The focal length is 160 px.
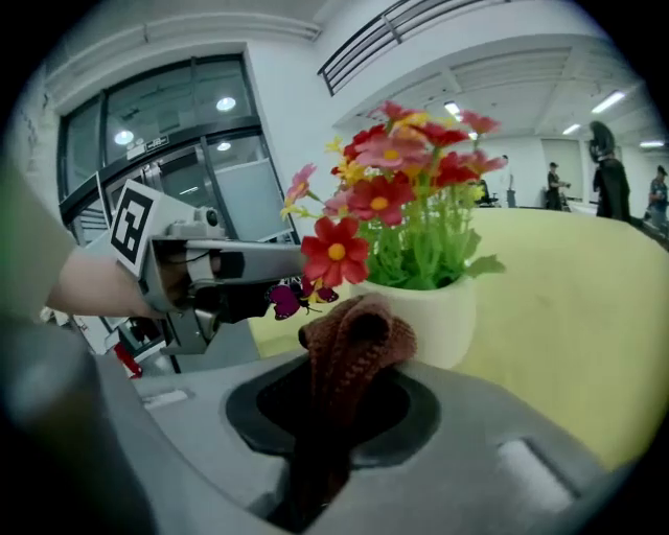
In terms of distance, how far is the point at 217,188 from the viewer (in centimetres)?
178.6

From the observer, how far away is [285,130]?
1.897 meters

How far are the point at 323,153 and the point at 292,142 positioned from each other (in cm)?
56.5

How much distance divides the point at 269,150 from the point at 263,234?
1.377 metres

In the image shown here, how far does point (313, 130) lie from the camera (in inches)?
83.60

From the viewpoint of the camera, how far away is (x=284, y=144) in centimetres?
195.2

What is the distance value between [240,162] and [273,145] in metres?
0.587

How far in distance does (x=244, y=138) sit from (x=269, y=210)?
130.3cm

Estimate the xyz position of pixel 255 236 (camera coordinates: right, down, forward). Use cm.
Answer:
(-128.1, -52.7, 232.1)

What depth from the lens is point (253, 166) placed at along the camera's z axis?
2.064 meters

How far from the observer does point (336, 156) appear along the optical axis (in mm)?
2474

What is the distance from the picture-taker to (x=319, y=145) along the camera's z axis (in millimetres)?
2260

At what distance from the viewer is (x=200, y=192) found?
1681mm

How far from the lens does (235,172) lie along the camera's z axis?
6.358 feet

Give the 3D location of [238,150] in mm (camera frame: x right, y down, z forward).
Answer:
(-1528, -1865, 1898)

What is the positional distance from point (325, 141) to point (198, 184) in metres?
2.136

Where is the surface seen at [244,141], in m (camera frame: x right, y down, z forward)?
(-1.475, -2.053, 1.901)
